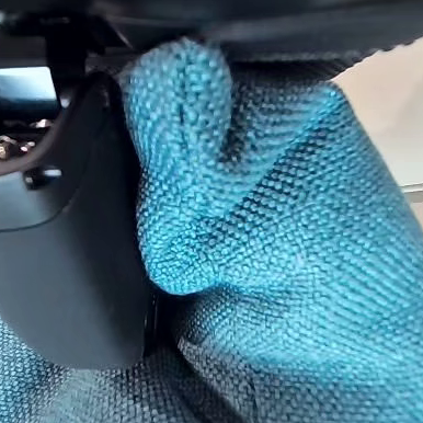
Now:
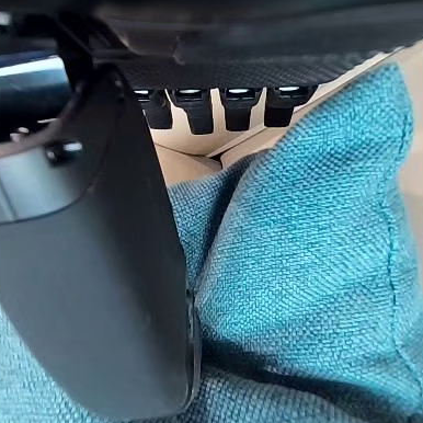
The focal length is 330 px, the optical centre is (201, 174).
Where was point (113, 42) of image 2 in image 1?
on the gripper
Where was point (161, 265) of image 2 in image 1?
on the gripper
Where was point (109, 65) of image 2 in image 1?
on the gripper
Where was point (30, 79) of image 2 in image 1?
moved
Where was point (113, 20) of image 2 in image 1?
on the gripper
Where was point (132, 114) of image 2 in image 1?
on the gripper
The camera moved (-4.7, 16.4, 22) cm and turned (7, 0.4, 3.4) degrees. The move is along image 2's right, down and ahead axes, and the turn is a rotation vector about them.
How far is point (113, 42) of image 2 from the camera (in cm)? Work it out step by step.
In image 1: it moves with the camera, so can't triangulate
Depth ≈ 6.0 cm
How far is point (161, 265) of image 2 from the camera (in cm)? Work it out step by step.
In image 1: it moves with the camera, so can't triangulate
Depth ≈ 6.5 cm
